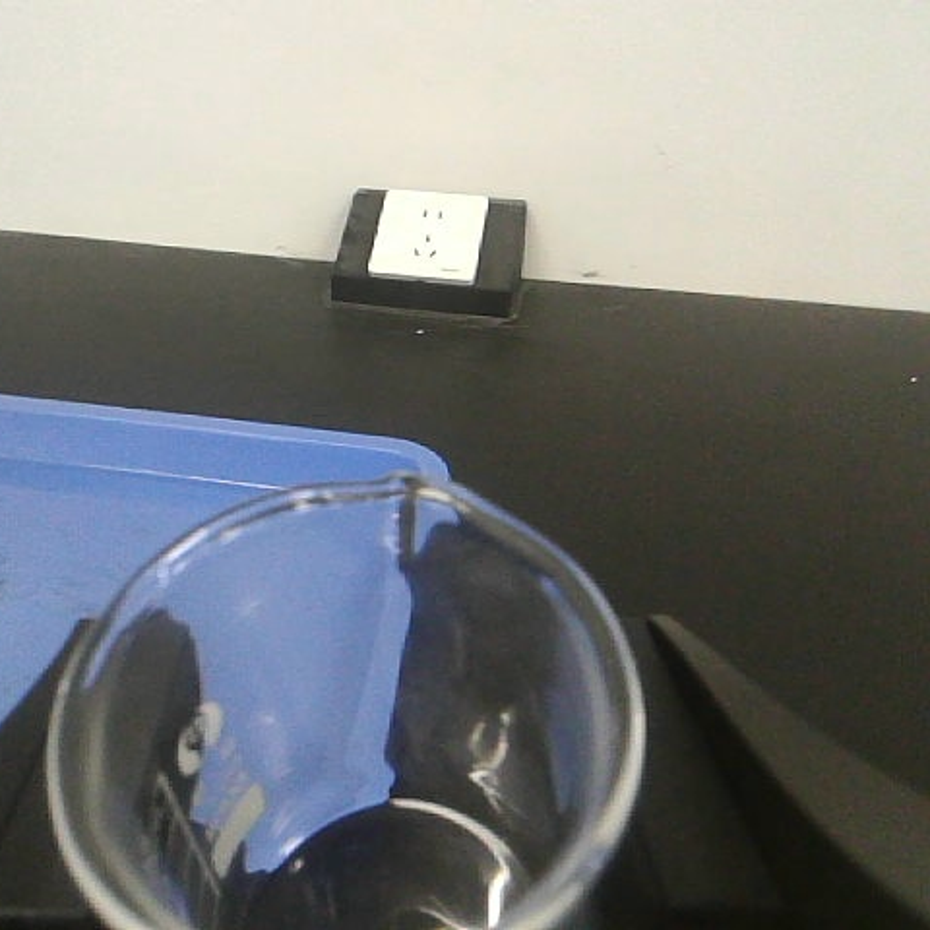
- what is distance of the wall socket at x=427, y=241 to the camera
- 77.6 cm.
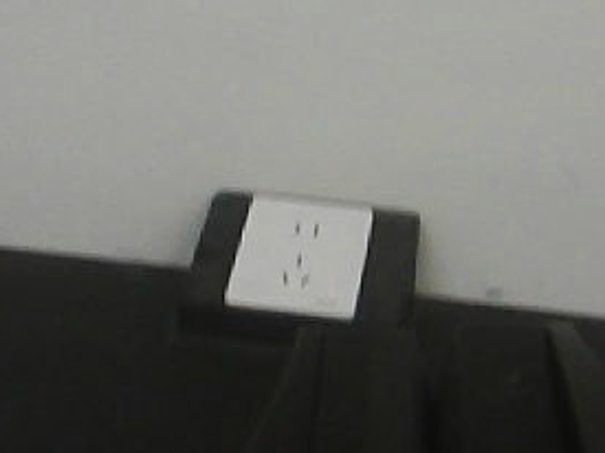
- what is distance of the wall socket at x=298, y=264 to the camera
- 73.3 cm.
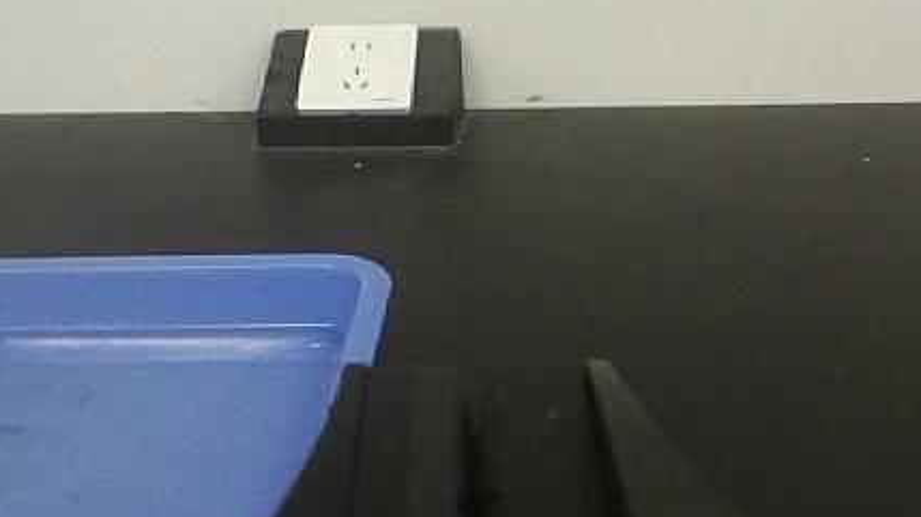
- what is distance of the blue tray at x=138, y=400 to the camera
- 46.9 cm.
